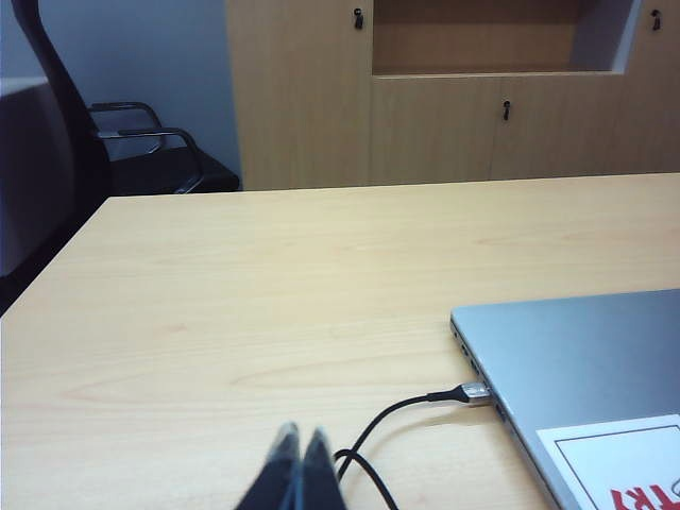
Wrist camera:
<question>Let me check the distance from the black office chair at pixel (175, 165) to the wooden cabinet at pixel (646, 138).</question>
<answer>roughly 1977 millimetres</answer>
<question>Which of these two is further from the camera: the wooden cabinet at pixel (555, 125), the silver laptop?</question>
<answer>the wooden cabinet</answer>
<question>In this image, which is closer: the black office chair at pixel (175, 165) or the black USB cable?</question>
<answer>the black USB cable</answer>
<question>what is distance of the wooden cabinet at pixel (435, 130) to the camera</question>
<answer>roughly 1906 millimetres</answer>
